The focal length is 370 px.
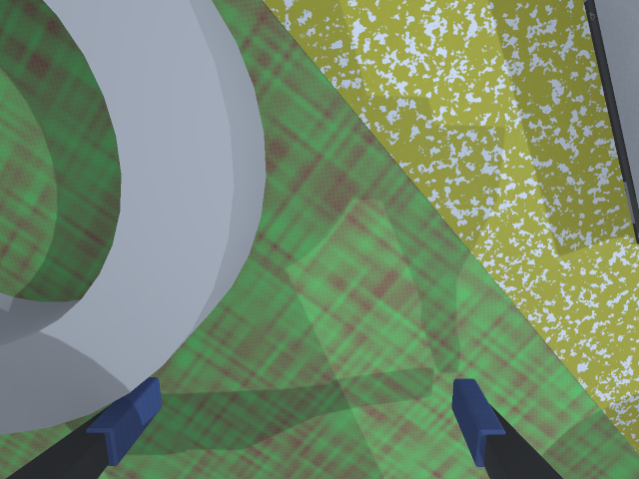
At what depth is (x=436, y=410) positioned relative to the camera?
0.101m

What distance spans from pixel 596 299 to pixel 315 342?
0.243 feet

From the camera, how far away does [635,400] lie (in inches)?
3.70

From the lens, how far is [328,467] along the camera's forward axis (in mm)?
108

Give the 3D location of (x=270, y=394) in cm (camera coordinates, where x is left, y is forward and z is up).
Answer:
(1.3, 10.4, -4.3)

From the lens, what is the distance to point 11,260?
0.334 ft

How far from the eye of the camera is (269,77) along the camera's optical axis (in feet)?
0.279

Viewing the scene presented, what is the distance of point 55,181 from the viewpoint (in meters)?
0.096

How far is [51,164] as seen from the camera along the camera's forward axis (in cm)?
9.5

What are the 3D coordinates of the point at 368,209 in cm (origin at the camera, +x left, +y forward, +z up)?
(-1.2, 8.9, 0.7)

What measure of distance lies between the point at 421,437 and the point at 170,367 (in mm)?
73

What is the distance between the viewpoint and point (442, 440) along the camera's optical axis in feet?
0.337

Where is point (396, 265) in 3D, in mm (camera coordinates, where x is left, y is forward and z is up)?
(-20, 92, -7)

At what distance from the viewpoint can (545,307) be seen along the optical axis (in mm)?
91

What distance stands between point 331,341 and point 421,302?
26 mm

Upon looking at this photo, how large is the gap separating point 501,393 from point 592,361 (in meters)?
0.025

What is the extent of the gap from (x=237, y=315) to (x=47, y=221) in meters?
0.052
